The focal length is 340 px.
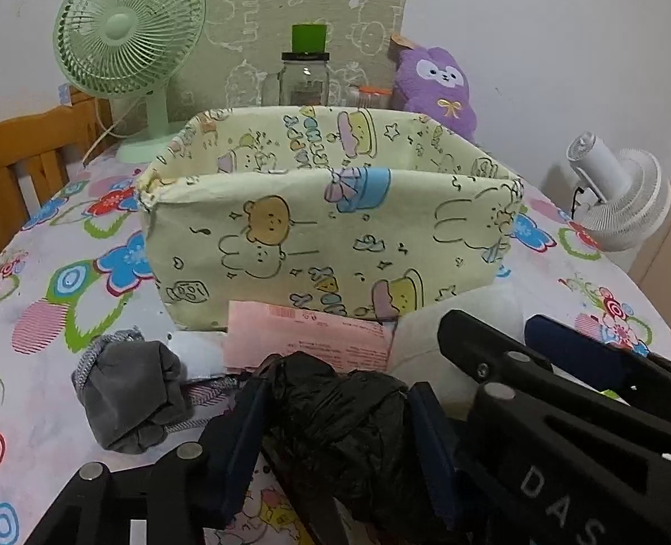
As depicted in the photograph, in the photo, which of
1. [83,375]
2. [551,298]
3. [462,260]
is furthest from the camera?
[551,298]

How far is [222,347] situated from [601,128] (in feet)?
3.38

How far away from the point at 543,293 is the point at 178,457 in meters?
0.28

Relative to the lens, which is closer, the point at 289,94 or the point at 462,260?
the point at 462,260

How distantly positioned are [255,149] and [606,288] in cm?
34.9

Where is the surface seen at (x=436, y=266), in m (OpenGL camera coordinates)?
(0.055, 0.004, -0.182)

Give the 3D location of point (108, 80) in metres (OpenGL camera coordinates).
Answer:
(-0.291, 0.256, -0.323)

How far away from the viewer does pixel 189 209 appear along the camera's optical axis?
133 millimetres

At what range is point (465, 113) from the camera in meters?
0.51

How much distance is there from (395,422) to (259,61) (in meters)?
0.63

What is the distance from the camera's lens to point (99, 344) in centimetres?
13.3

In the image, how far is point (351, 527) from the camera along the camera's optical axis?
0.10 metres

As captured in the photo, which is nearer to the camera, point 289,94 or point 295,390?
point 295,390

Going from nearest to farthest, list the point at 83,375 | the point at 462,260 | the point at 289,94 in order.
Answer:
the point at 83,375 → the point at 462,260 → the point at 289,94

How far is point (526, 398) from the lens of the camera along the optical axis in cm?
6.0

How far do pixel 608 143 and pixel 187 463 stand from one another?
1.11 m

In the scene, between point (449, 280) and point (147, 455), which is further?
point (449, 280)

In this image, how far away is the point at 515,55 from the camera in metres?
0.56

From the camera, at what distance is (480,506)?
57 mm

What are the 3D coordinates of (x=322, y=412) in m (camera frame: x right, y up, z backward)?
(-0.004, -0.047, -0.109)

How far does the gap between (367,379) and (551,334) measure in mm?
89

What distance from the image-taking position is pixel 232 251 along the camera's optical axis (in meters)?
0.15

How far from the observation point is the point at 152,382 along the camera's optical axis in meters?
0.12
